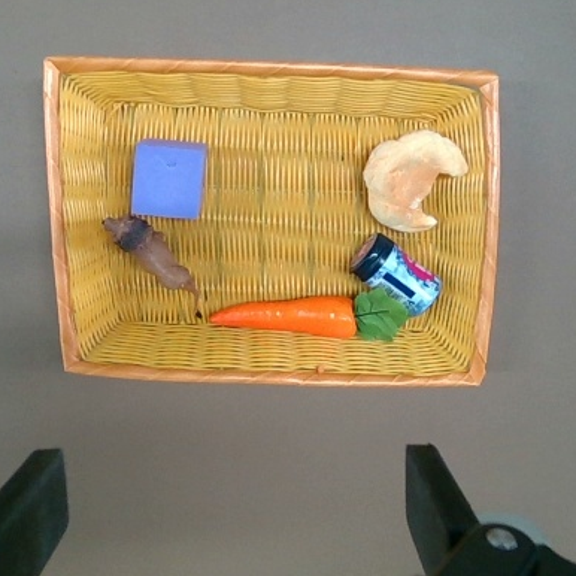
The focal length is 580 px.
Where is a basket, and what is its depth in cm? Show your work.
Position in the image: (291, 133)
Edge pixels: (51, 216), (497, 229)
Size in pixels = √((497 - 51)² + (229 - 216)²) = 446 px
Physical size ≈ 39.2 cm
Distance from the camera = focal length × physical size / size in pixels = 580 × 39.2 / 446 = 51.0 cm
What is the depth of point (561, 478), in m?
0.609
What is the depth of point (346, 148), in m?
0.552
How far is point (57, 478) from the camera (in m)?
0.144
